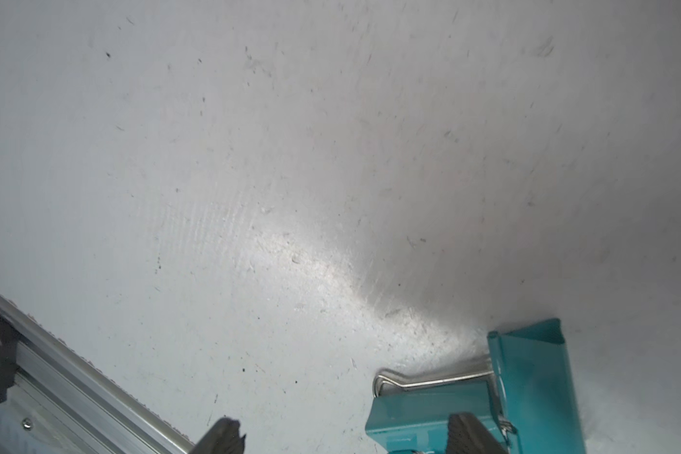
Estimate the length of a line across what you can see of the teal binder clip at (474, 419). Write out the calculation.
True size ≈ 7.3 cm
Edges: (373, 439), (575, 400)
Apparent size = √((575 - 373)² + (439 - 400)²) = 206 px
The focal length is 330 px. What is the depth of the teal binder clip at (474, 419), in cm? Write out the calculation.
Distance from the camera = focal length × true size / apparent size = 330 × 7.3 / 206 = 11.7 cm
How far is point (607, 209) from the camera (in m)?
0.11
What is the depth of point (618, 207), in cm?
10.5
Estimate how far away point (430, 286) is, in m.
0.13
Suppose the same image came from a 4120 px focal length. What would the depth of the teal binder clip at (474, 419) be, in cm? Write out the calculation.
Distance from the camera = focal length × true size / apparent size = 4120 × 7.3 / 206 = 146.0 cm
